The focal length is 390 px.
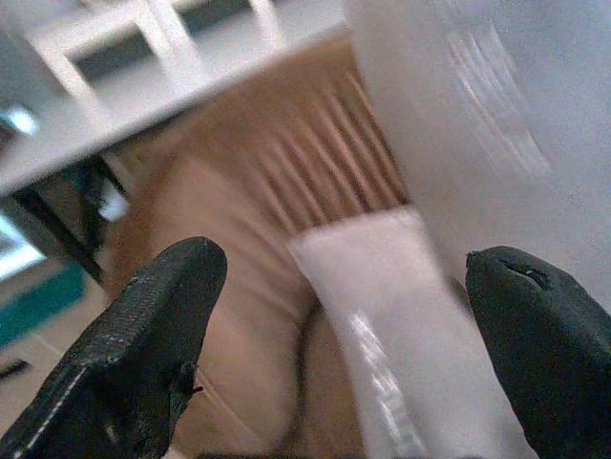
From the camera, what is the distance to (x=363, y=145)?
664 mm

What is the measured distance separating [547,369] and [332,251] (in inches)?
19.06

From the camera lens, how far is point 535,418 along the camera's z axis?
0.076 m

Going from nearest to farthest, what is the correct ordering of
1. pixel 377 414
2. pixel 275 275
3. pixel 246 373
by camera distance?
pixel 377 414 < pixel 246 373 < pixel 275 275

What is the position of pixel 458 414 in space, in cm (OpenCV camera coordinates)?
(13.6, 16.9, 35.4)

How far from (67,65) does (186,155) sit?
2.837 ft

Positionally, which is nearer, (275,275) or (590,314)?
(590,314)

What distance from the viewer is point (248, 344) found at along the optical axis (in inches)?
19.83

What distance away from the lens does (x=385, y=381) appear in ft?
1.301

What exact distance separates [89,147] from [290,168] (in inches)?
15.08

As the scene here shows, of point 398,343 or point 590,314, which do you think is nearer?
point 590,314

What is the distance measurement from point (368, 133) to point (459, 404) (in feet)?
1.468

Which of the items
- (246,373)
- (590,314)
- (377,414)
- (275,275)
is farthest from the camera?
(275,275)

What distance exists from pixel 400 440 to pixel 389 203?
16.44 inches

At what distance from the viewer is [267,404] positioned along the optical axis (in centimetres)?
49.5

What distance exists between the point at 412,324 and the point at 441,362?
4.9cm

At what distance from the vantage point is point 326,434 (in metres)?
0.524

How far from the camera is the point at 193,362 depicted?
0.274 feet

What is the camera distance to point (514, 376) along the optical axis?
0.083 meters

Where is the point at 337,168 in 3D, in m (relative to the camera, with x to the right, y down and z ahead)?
(0.047, -0.101, 0.655)

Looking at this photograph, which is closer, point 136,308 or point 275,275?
point 136,308

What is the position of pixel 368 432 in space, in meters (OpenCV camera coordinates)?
(0.060, 0.207, 0.395)

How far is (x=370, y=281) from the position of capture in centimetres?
47.9
